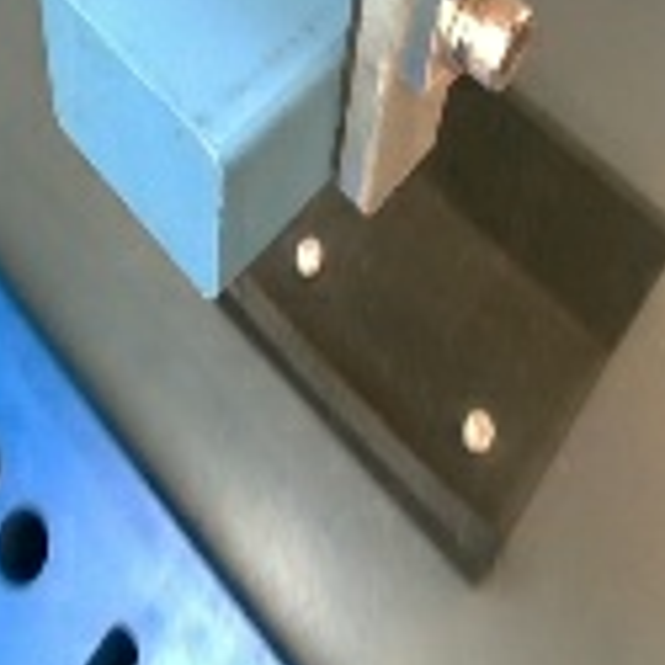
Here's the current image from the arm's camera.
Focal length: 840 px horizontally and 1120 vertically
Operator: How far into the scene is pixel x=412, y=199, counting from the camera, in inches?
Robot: 12.4
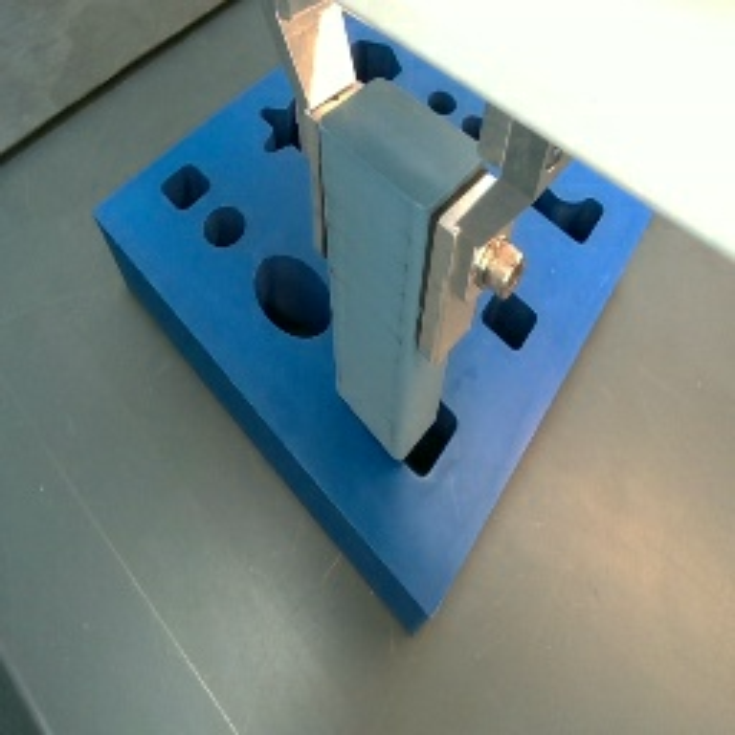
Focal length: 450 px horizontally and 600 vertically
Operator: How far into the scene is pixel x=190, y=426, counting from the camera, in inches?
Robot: 9.8
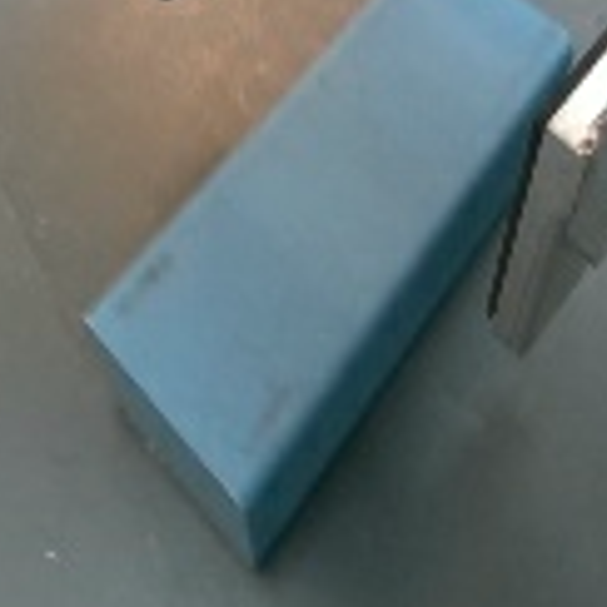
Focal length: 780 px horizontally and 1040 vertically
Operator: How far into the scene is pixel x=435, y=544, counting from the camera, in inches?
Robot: 5.7
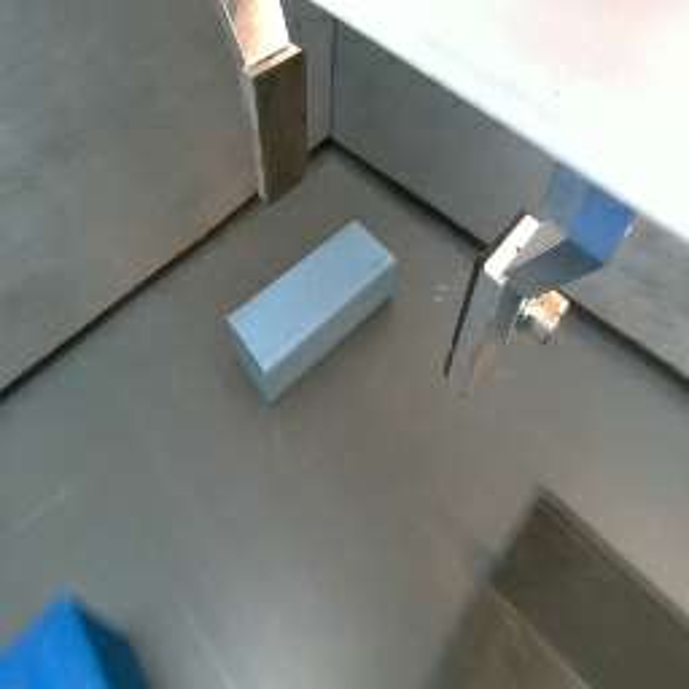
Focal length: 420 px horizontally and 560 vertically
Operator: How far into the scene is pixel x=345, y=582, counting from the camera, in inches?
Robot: 7.8
